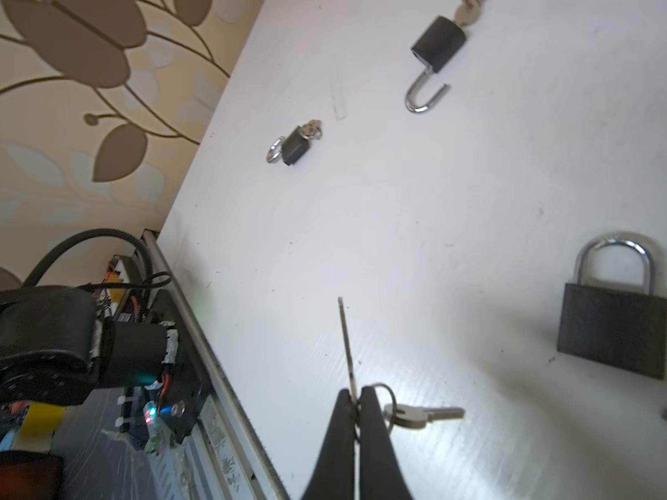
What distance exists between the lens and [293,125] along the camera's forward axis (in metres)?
0.319

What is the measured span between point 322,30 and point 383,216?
0.266 meters

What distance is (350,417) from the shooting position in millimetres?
80

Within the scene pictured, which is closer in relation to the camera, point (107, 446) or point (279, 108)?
point (279, 108)

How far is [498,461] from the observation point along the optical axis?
4.87 inches

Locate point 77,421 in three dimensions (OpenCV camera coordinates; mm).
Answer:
(-425, 268, 520)

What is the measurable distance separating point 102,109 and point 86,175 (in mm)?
104

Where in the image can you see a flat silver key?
(346, 346)

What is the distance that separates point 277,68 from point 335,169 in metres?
0.228

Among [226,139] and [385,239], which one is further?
[226,139]

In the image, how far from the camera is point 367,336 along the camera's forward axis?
7.33 inches

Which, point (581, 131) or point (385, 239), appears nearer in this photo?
point (581, 131)

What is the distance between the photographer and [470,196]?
16.2 centimetres

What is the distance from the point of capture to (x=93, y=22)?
445mm

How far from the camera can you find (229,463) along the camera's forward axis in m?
0.242

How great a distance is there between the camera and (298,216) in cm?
26.8

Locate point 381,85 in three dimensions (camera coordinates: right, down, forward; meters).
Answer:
(0.043, -0.135, 0.238)

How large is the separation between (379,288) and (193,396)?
0.219 meters

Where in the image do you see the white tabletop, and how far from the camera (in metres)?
(380, 216), 0.203 metres

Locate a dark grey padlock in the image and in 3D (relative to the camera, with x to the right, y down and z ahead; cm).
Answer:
[615, 328], at (10.9, 2.9, 9.9)
